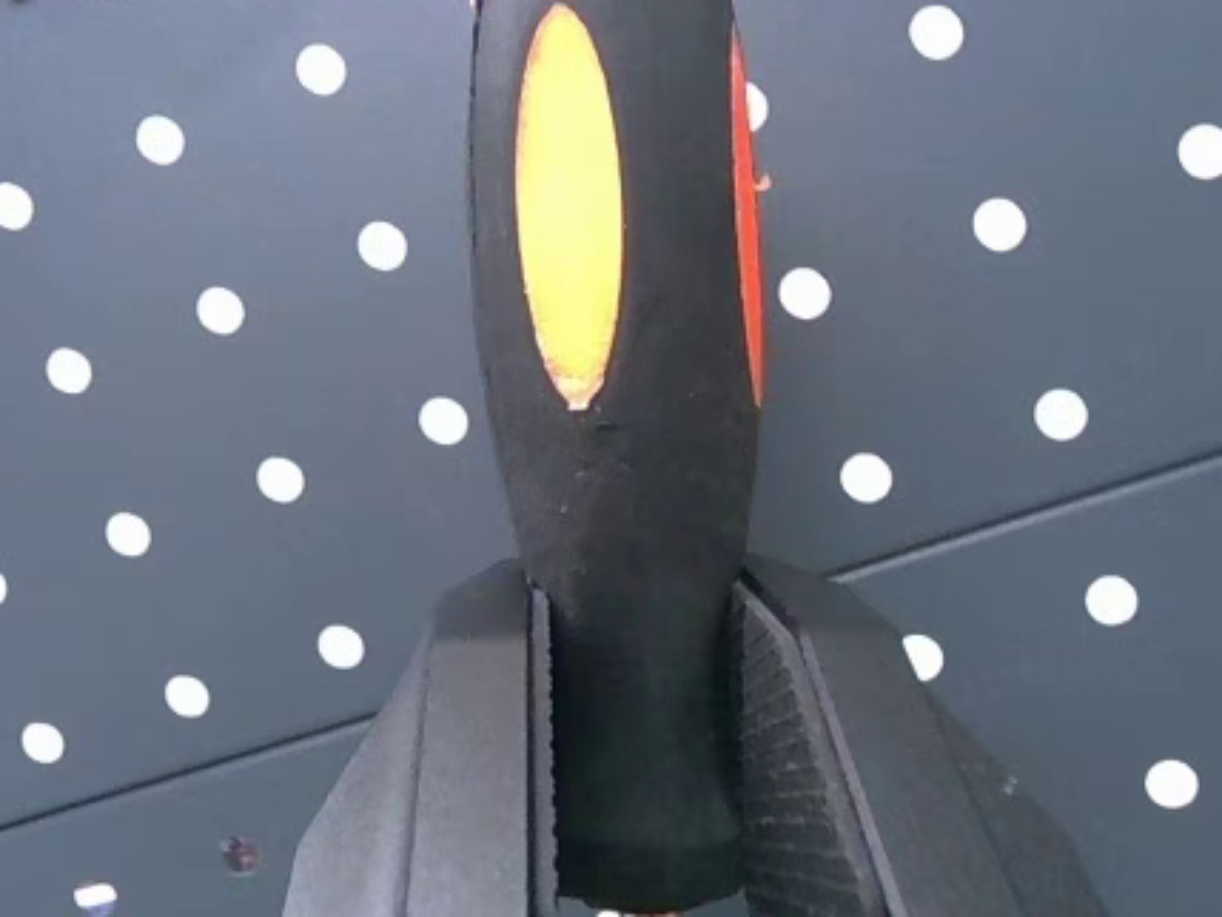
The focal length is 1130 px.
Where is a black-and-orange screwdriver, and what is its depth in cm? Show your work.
Location: (613, 172)
Edges: (517, 521), (747, 509)
Span in the image = √((747 - 517)² + (521 - 509)²) = 230 px
True span ≈ 1.8 cm
Depth = focal length · true span / span in the image = 1130 · 1.8 / 230 = 8.8 cm
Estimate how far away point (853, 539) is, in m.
0.15
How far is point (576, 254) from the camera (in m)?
0.09
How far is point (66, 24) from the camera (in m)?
0.15
